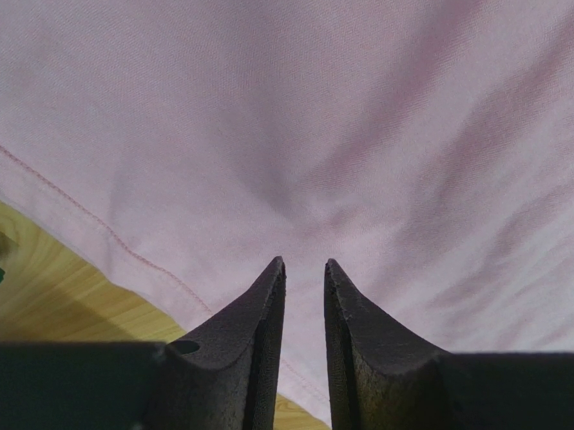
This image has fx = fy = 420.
As far as I can tell, pixel 558,315 is 7.2 inches from the camera.
Looking at pixel 17,98 and pixel 9,195, the one further back is pixel 9,195.
Pixel 223,279 lies at a distance from pixel 558,315 of about 6.1 inches.
Pixel 545,22 is at a depth of 4.2 inches.
The camera sees pixel 507,307 at a depth of 7.3 inches.
As far as I can tell, pixel 341,177 is 5.9 inches from the camera.
Pixel 223,279 is at a depth of 7.9 inches.
The direct distance between pixel 545,22 and pixel 507,307 works out to 5.0 inches.
